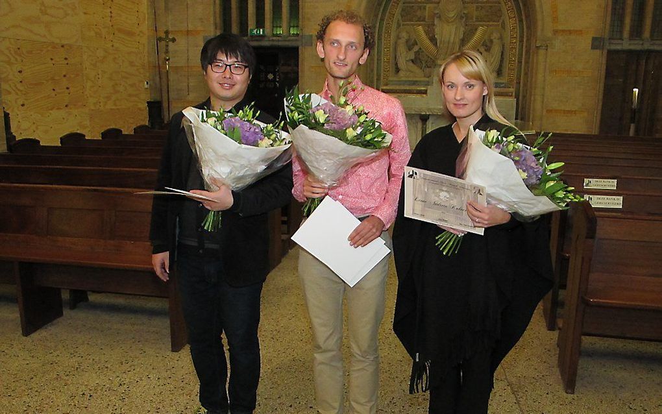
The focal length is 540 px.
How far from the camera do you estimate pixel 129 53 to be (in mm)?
9820

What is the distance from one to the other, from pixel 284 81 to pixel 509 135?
31.4ft

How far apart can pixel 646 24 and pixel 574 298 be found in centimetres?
875

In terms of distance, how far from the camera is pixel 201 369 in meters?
2.36

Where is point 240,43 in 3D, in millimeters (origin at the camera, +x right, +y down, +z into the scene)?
(-353, -639, 2113)

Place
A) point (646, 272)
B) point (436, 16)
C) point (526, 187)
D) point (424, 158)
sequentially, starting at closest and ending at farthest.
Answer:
point (526, 187)
point (424, 158)
point (646, 272)
point (436, 16)

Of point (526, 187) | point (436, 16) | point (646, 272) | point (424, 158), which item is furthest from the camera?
point (436, 16)

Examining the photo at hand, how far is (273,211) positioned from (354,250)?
8.64ft

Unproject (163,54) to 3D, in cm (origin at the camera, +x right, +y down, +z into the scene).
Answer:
(-334, -303, 1080)

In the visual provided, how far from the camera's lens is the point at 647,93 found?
988 cm

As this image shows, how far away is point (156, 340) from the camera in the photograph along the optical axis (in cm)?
350

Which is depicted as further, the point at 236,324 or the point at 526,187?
the point at 236,324

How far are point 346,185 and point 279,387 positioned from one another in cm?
136

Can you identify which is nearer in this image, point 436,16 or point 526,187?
point 526,187

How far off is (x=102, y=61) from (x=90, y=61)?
1.13ft

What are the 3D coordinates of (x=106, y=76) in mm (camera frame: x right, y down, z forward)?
(-3795, -2214, 9180)

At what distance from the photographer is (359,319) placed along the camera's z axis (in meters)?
2.22

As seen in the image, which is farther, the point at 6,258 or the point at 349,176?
the point at 6,258

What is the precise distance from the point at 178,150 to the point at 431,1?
9704 millimetres

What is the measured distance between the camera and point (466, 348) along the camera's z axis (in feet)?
6.71

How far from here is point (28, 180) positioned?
4.43 m

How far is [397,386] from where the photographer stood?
2.96 meters

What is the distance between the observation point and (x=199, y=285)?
7.38 ft
